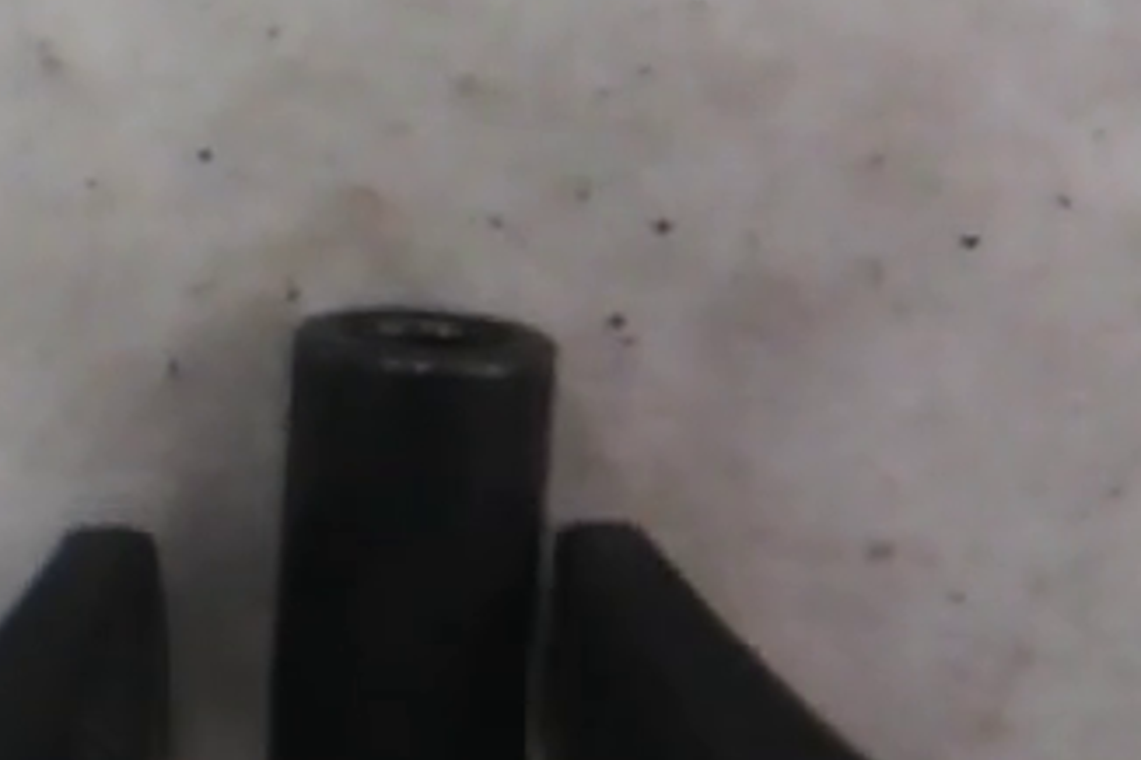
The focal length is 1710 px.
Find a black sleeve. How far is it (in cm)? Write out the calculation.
Location: (414, 583)
Endpoints: (279, 583), (538, 601)
Span in pixels = sqrt((538 - 279)^2 + (601 - 583)^2) = 260 px
Physical span: about 1.7 cm
Distance = focal length * physical span / span in pixels = 1710 * 1.7 / 260 = 11.2 cm
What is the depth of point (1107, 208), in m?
0.13
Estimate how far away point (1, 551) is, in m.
0.12
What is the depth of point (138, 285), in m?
0.12
